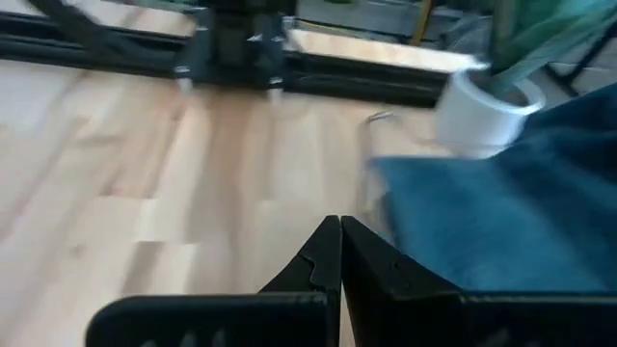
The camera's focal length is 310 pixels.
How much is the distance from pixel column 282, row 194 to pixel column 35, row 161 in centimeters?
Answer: About 22.3 centimetres apart.
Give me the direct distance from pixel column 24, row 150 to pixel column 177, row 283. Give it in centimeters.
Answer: ~20.3 centimetres
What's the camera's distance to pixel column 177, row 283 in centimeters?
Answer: Roughly 22.4 centimetres from the viewpoint.
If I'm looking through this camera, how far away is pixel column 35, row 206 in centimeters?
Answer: Estimated at 24.7 centimetres.
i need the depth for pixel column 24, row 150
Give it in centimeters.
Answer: Around 28.2 centimetres.
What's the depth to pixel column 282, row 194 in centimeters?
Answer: Depth: 29.4 centimetres.
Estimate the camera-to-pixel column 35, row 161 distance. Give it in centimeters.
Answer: It's roughly 27.6 centimetres from the lens.
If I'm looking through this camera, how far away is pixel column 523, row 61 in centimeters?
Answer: The camera is 30.4 centimetres from pixel column 523, row 61.
